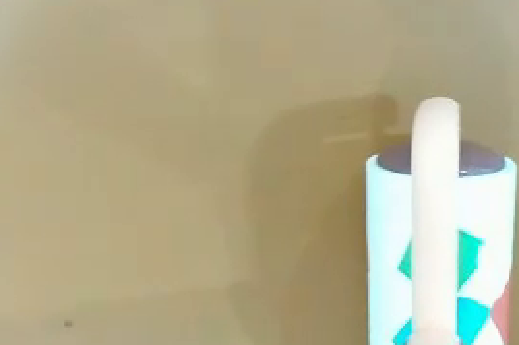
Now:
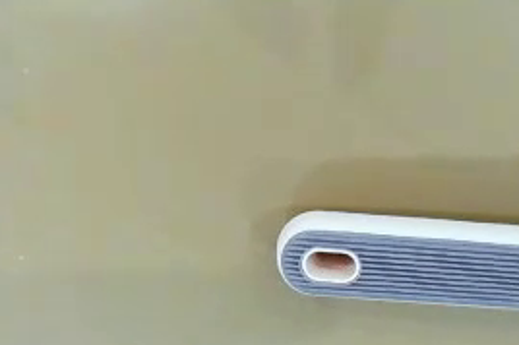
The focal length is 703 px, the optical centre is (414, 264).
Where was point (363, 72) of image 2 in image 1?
[34, 169]
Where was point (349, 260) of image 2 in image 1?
moved
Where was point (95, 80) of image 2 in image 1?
out of view
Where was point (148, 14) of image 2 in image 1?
out of view
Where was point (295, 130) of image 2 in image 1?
out of view
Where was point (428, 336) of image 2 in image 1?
out of view
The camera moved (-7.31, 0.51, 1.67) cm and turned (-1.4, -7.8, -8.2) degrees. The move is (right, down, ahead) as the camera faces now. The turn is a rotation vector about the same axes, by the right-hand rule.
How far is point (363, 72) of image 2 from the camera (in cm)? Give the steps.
In image 1: (34, 169)
Lens distortion: too large to triangulate
Depth: about 19.9 cm
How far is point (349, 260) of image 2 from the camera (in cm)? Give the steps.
In image 1: it moved, so can't triangulate
Depth: about 21.4 cm
